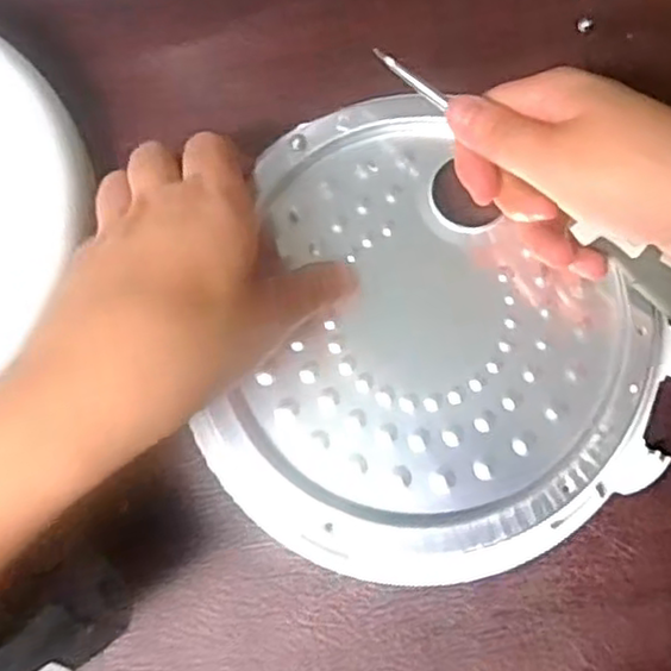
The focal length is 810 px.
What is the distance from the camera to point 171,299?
265mm

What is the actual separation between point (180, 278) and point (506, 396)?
0.138 metres

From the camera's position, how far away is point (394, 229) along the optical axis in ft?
1.135

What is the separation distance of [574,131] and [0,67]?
25.1 centimetres

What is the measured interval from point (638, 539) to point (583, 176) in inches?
6.00

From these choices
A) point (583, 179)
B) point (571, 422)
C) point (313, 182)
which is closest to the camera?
point (583, 179)

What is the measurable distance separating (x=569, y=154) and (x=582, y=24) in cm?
14.1

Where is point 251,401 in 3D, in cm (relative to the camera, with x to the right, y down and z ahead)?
(-3.1, 2.4, 33.8)

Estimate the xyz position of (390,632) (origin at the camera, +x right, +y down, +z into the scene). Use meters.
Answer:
(0.024, 0.110, 0.334)

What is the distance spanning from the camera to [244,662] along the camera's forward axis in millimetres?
341

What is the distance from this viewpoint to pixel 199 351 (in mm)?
263

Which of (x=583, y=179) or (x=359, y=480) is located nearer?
(x=583, y=179)

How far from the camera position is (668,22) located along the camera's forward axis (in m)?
0.354

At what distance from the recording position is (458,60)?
368 mm

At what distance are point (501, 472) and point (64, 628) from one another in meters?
0.155

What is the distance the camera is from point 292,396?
336 mm

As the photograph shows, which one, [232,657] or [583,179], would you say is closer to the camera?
[583,179]

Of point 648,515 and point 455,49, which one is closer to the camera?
point 648,515

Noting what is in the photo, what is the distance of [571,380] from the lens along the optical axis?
0.321m

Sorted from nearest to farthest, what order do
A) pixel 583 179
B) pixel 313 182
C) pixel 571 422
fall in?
pixel 583 179
pixel 571 422
pixel 313 182

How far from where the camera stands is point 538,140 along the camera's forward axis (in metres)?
0.265

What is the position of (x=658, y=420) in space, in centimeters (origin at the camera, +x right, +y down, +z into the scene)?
(13.3, 3.5, 32.8)

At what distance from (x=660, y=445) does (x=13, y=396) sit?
236 millimetres
